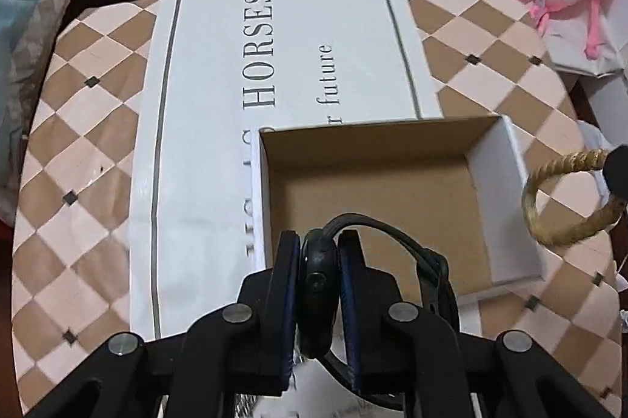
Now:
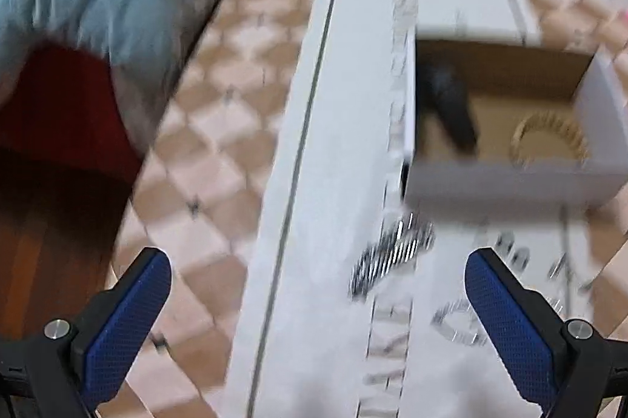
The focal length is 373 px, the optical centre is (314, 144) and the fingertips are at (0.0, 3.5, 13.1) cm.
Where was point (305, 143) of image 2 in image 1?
[157, 252]
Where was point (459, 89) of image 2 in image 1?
[322, 181]
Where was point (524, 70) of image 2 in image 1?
[405, 142]
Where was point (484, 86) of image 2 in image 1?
[355, 163]
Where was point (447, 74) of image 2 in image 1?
[305, 175]
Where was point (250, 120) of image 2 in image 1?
[97, 226]
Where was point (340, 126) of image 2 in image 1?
[191, 229]
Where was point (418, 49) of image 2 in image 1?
[268, 147]
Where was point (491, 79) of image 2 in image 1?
[364, 155]
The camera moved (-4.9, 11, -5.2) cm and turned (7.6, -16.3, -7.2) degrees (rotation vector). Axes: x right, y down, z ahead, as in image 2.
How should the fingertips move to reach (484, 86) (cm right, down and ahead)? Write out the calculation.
In image 1: (355, 163)
Lens distortion: significant, but it mostly cancels in the depth
With the camera's turn undone = (355, 163) rotated by (-7.6, 16.3, 7.2) degrees = (464, 229)
Disparity in y = 229 - 86 = 143 px
Pixels from centre = 229 - 144 = 85 px
Depth = (focal length · move down - pixels from centre · move ahead) / disparity = (373 · 11 - 85 · (-5.2)) / 143 = (4103 - (-442)) / 143 = 4545 / 143 = 31.8 cm
Right of the camera ≈ 15.6 cm
Down from the camera ≈ -5.4 cm
Offset = (right, down, depth) - fingertips = (15.6, -5.4, 31.8) - (0.0, 3.5, 13.1) = (15.6, -8.9, 18.7) cm
Would the fingertips close on that exact spot? no
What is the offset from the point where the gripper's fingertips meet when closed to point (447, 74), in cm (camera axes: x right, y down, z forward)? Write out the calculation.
In image 1: (305, 175)
Lens distortion: small
With the camera's turn undone = (305, 175) rotated by (-7.6, 16.3, 7.2) degrees = (407, 233)
Disparity in y = 233 - 74 = 159 px
Pixels from centre = 233 - 144 = 89 px
Depth = (focal length · move down - pixels from centre · move ahead) / disparity = (373 · 11 - 89 · (-5.2)) / 159 = (4103 - (-462.8)) / 159 = 4565.8 / 159 = 28.7 cm
Right of the camera ≈ 10.8 cm
Down from the camera ≈ -5.7 cm
Offset = (right, down, depth) - fingertips = (10.8, -5.7, 28.7) - (0.0, 3.5, 13.1) = (10.8, -9.2, 15.6) cm
Would the fingertips close on that exact spot? no
